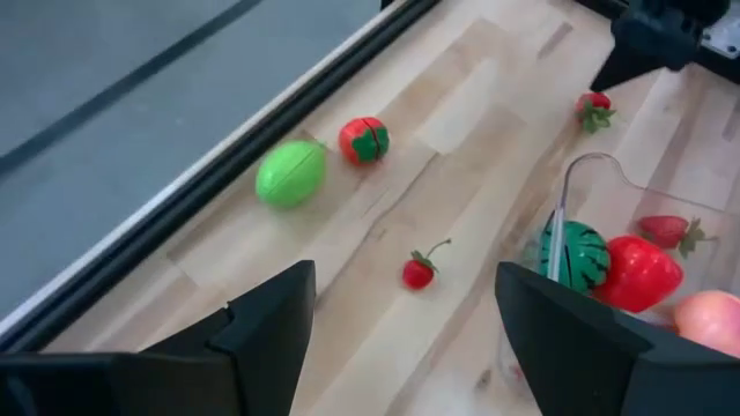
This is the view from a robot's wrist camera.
Which horizontal direction in the camera image points from the green fruit at 291,173 toward the small strawberry at 594,111: right or left? Answer: right
A person stands across from the camera looking straight at it. To that person, is the green fruit at 291,173 on the left or right side of the small strawberry at 594,111? Answer: right
